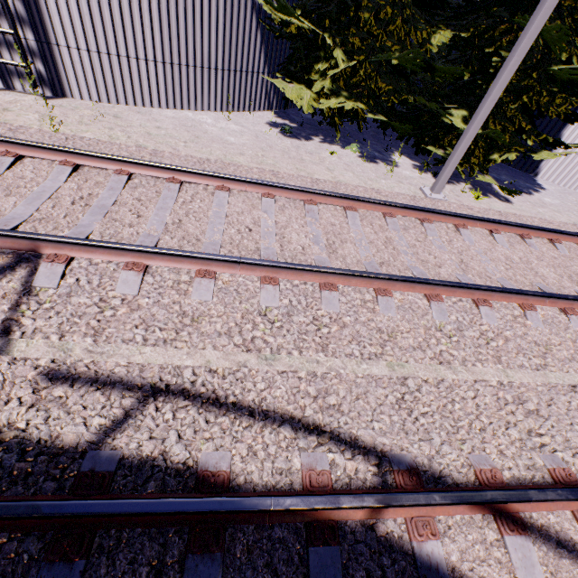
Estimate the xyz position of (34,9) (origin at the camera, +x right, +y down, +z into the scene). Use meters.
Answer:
(-4.94, -5.43, 5.61)

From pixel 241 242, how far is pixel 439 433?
3.21 meters

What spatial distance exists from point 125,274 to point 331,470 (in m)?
2.83

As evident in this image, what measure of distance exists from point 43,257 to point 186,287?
155 centimetres

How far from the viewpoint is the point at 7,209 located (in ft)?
11.8

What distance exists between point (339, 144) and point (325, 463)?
8.21 metres

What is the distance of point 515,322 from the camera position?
411 cm

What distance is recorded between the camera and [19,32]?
228 inches

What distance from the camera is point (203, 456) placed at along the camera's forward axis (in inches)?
86.1

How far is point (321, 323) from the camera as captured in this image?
11.3 ft

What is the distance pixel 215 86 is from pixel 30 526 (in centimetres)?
903

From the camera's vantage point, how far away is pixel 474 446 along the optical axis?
269 centimetres

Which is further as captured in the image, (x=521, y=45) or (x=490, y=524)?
(x=521, y=45)

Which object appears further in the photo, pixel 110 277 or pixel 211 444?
pixel 110 277

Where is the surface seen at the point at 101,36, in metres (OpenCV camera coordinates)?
(-3.97, -5.34, 6.12)

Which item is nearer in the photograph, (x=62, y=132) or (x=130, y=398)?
(x=130, y=398)

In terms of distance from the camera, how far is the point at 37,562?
1668mm

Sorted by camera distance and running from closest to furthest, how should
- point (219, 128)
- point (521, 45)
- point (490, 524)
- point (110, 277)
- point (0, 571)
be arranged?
point (0, 571)
point (490, 524)
point (110, 277)
point (521, 45)
point (219, 128)

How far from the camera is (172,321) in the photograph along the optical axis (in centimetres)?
307

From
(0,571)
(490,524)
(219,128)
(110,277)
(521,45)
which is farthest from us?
(219,128)

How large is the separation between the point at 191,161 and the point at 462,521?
6345mm

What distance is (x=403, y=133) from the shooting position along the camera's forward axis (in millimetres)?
7371

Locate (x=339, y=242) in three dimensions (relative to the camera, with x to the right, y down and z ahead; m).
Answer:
(0.80, -0.74, 4.59)
